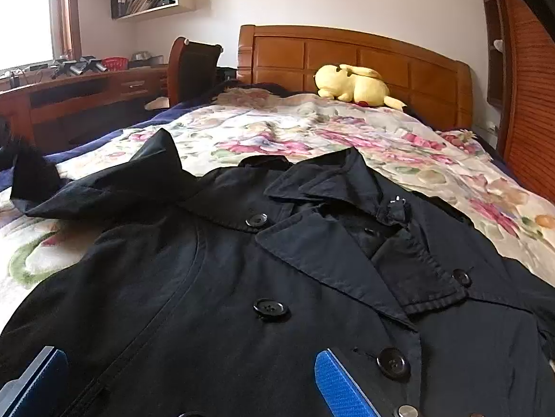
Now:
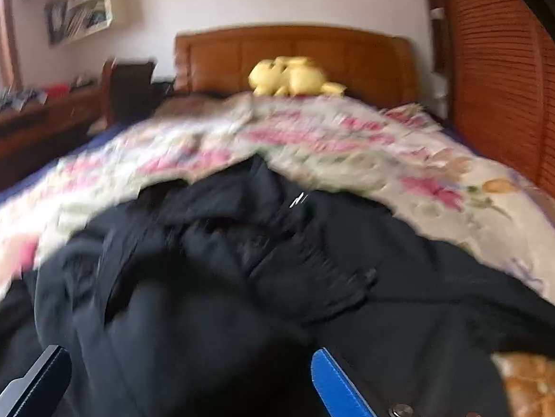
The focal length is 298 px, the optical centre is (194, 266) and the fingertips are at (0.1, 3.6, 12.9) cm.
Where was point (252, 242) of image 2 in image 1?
[365, 229]
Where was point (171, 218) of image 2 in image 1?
[281, 194]
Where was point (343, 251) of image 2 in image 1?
[442, 252]
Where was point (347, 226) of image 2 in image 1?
[442, 230]
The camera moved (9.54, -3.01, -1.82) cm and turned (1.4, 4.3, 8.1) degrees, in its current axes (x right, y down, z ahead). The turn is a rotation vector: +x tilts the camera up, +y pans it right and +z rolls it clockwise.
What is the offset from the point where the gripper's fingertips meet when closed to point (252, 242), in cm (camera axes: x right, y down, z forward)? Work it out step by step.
Same point in image 1: (365, 229)
Lens distortion: too large to triangulate
Depth ~ 31.1 cm
Right of the camera = (x - centre x) * depth / focal length = (252 - 194) * 31.1 / 298 = 6.1 cm
Down from the camera = (y - centre y) * depth / focal length = (242 - 266) * 31.1 / 298 = -2.5 cm
From the fingertips = (right, down, depth) - fingertips = (6.1, -2.5, 31.1) - (0.1, 3.6, 12.9) = (6.0, -6.1, 18.2) cm
Between the fingers? no
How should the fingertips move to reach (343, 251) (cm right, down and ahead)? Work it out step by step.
Same point in image 1: (442, 252)
Lens distortion: too large to triangulate
Depth ~ 27.9 cm
Right of the camera ~ 15.4 cm
Down from the camera ~ -1.6 cm
From the fingertips = (right, down, depth) - fingertips = (15.4, -1.6, 27.9) - (0.1, 3.6, 12.9) = (15.3, -5.2, 15.0) cm
Between the fingers? no
